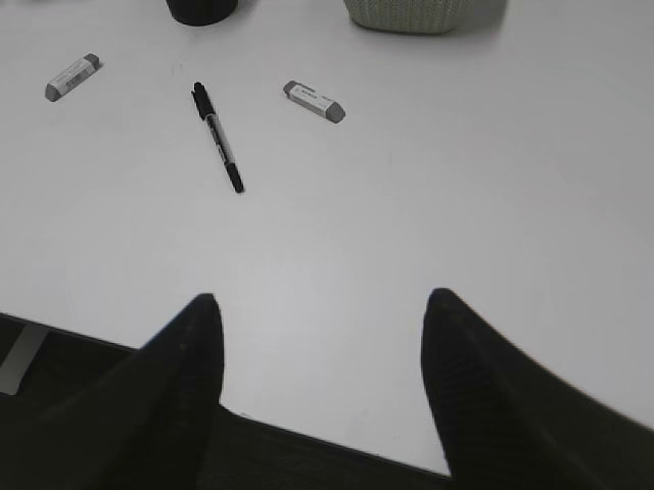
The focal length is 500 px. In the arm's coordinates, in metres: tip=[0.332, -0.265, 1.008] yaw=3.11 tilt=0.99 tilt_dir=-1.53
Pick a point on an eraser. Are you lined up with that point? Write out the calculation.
Eraser: pixel (298, 92)
Where the gripper would land, going straight down: (361, 460)
Error right in the image ≈ -0.041 m
Error up in the image ≈ 0.312 m
Image right, in the arm's axes = (cos(yaw), sin(yaw)) = (cos(3.11), sin(3.11)) = (-1.000, 0.032)
Image up, in the arm's axes = (-sin(yaw), cos(yaw)) = (-0.032, -1.000)
Move = error right × image right + error up × image up = -0.041 × (-1.000, 0.032) + 0.312 × (-0.032, -1.000) = (0.031, -0.313) m
Goal = tip + move = (0.332, -0.265) + (0.031, -0.313) = (0.363, -0.578) m
Length of the move = √(0.031² + (-0.313)²) = 0.315 m
Lined up (within 0.02 m)? 0.315 ≥ 0.02, so no
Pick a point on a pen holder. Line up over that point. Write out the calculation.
Pen holder: pixel (399, 15)
Where the gripper would land, going straight down: (361, 460)
Error right in the image ≈ 0.059 m
Error up in the image ≈ 0.391 m
Image right, in the arm's axes = (cos(yaw), sin(yaw)) = (cos(3.11), sin(3.11)) = (-1.000, 0.032)
Image up, in the arm's axes = (-sin(yaw), cos(yaw)) = (-0.032, -1.000)
Move = error right × image right + error up × image up = 0.059 × (-1.000, 0.032) + 0.391 × (-0.032, -1.000) = (-0.072, -0.389) m
Goal = tip + move = (0.332, -0.265) + (-0.072, -0.389) = (0.260, -0.654) m
Length of the move = √((-0.072)² + (-0.389)²) = 0.396 m
Lined up already (within 0.02 m)? 0.396 ≥ 0.02, so no
